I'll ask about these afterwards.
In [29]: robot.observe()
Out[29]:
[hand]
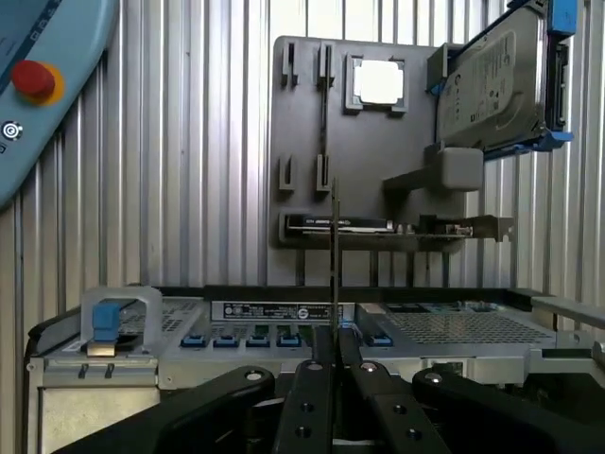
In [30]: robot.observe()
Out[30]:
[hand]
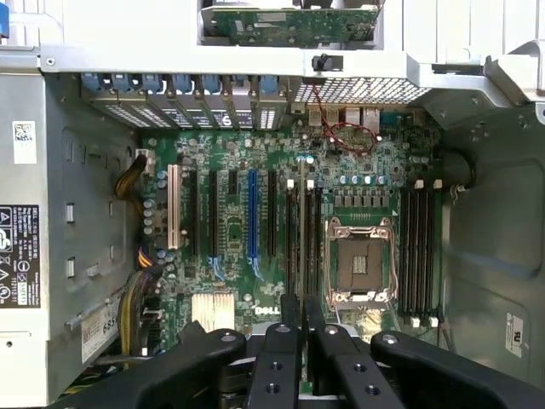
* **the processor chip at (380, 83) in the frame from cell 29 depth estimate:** 37.0 cm.
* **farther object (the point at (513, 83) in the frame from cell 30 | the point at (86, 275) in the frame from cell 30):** The point at (86, 275) in the frame from cell 30.
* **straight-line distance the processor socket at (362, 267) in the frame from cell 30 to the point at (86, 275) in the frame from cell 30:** 26.6 cm.
